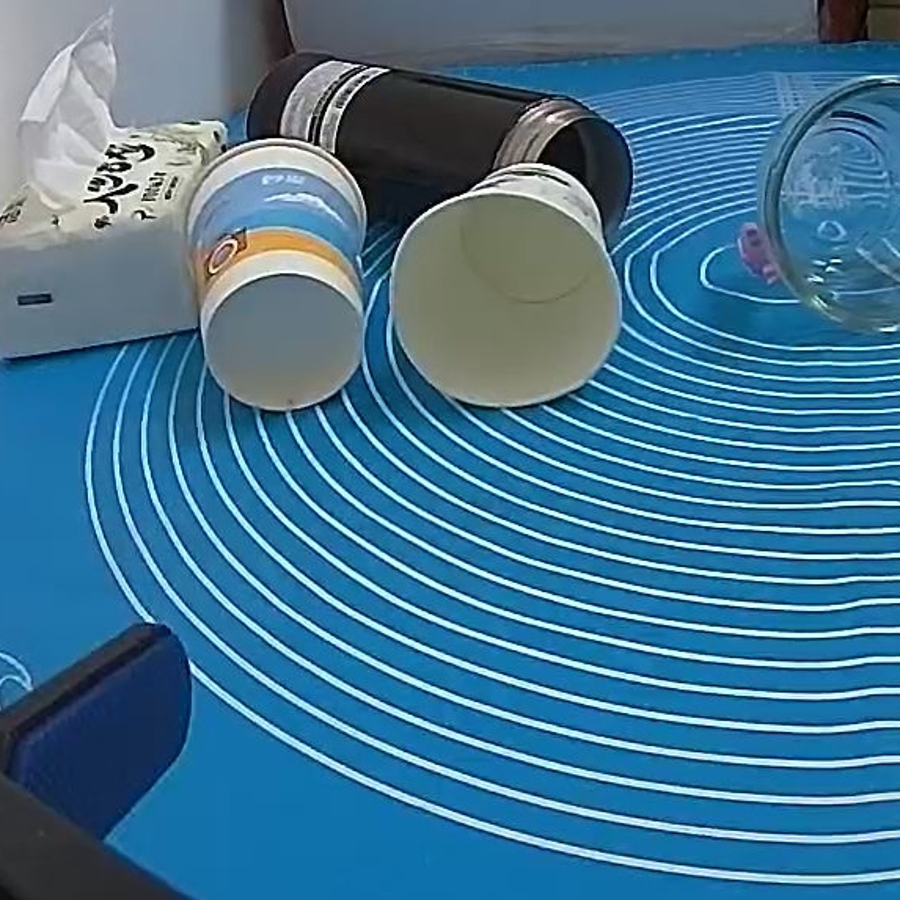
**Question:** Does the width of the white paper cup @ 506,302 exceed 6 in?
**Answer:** No.

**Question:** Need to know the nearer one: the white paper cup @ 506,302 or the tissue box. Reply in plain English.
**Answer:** The white paper cup is closer.

